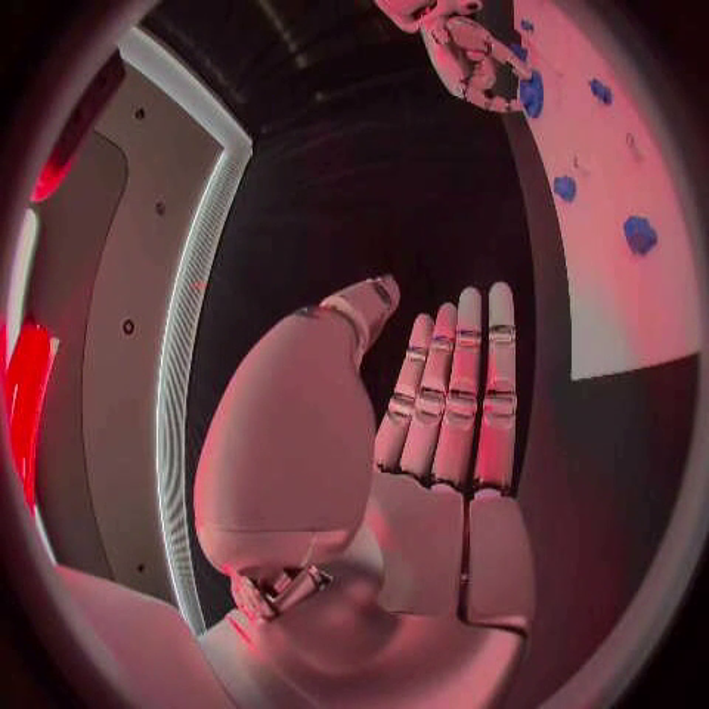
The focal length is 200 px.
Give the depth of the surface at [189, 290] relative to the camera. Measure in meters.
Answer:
0.844 m
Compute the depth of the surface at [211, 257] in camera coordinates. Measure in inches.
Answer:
34.9 in
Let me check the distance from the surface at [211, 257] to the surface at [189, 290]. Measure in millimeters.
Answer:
184 mm
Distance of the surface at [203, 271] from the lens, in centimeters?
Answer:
86.5 cm
